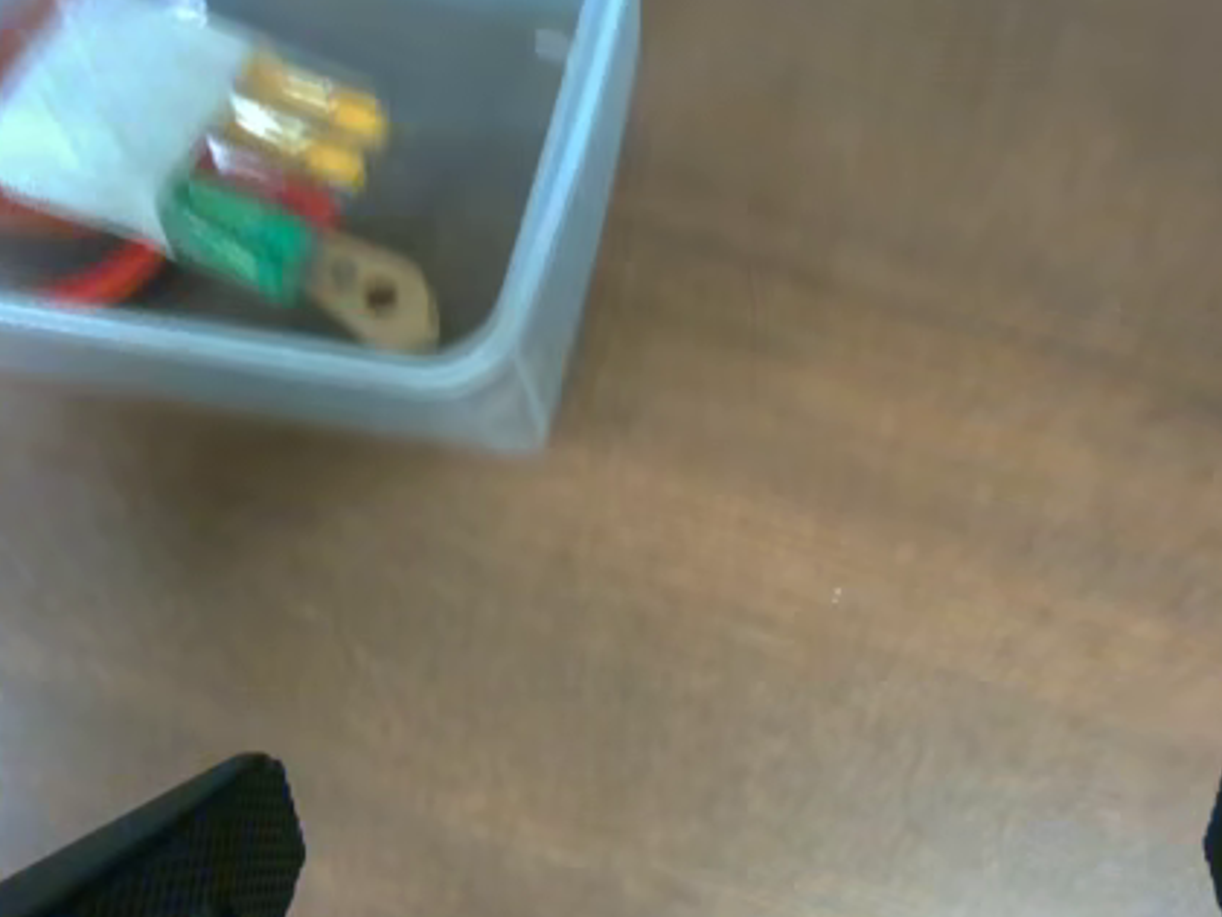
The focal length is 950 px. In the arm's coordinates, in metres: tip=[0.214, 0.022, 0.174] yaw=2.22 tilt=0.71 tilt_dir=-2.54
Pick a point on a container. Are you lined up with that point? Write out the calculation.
Container: at (487, 24)
Going straight down, the gripper lands at: (716, 756)
Offset right in the image: about -0.085 m
Offset up in the image: about 0.252 m
Image right, in the arm's axes = (cos(yaw), sin(yaw)) = (cos(2.22), sin(2.22)) = (-0.605, 0.797)
Image up, in the arm's axes = (-sin(yaw), cos(yaw)) = (-0.797, -0.605)
Move = offset right * image right + offset up * image up = -0.085 * (-0.605, 0.797) + 0.252 * (-0.797, -0.605) = (-0.149, -0.220) m
Target = tip + move = (0.214, 0.022) + (-0.149, -0.220) = (0.065, -0.198) m
Distance to move = sqrt((-0.149)^2 + (-0.220)^2) = 0.266 m
Lined up (within 0.02 m)? 0.266 >= 0.02, so no
